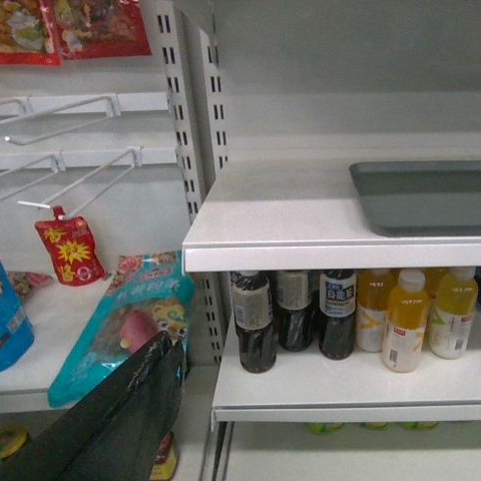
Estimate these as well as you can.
**How broad is the red packet at 69,252? Answer in a sentence.**
A gripper closing on the red packet at 69,252 needs an opening of about 9.4 cm.

**Find which of the teal snack bag at 125,321 and the red packet at 69,252 lies farther from the camera. Answer in a sentence.**
Of the teal snack bag at 125,321 and the red packet at 69,252, the more distant from the viewpoint is the red packet.

**Compute the real length of the red packet at 69,252. Answer in a sentence.**
The span of the red packet at 69,252 along its longest direction is 17.1 cm.

**Estimate the real-world distance between the red packet at 69,252 and the teal snack bag at 125,321. Answer in a sentence.**
Going straight from the red packet at 69,252 to the teal snack bag at 125,321 covers 25.4 cm.

